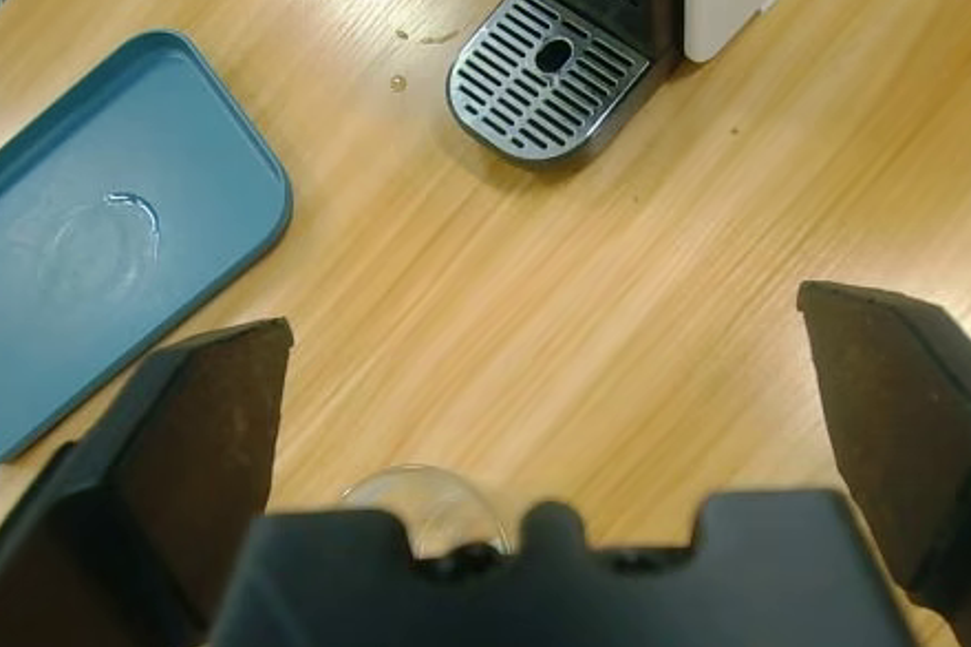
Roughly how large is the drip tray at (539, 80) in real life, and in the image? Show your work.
Physical size ≈ 7.6 cm
Edges: (499, 151), (582, 19)
Size in the image = √((582 − 499)² + (151 − 19)²) = 156 px
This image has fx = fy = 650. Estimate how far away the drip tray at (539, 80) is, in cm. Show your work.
Distance = focal length × physical size / size in the image = 650 × 7.6 / 156 = 31.7 cm
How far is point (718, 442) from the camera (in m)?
0.285
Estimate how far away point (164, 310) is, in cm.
35.2
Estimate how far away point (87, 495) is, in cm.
7.3
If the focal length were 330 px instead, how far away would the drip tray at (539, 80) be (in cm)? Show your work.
Distance = focal length × physical size / size in the image = 330 × 7.6 / 156 = 16.1 cm
